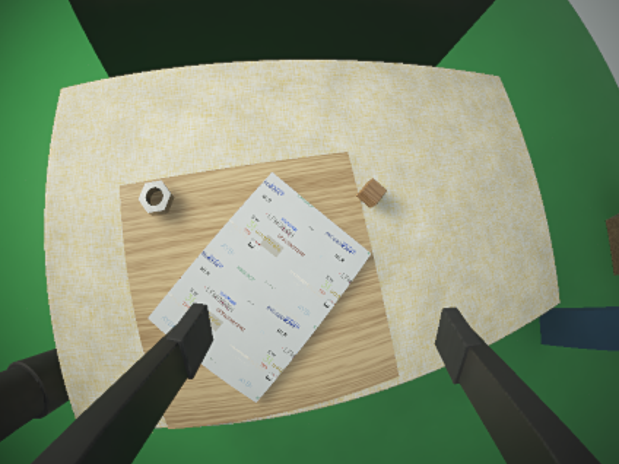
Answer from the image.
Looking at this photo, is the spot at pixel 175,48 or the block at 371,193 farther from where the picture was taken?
The spot at pixel 175,48.
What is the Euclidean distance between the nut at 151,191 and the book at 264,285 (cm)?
18.8 cm.
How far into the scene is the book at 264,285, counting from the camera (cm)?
37.2 cm.
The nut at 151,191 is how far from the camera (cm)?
35.8 cm.
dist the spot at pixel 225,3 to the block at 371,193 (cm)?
45.0 cm.
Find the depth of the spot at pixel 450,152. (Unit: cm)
46.9 cm.
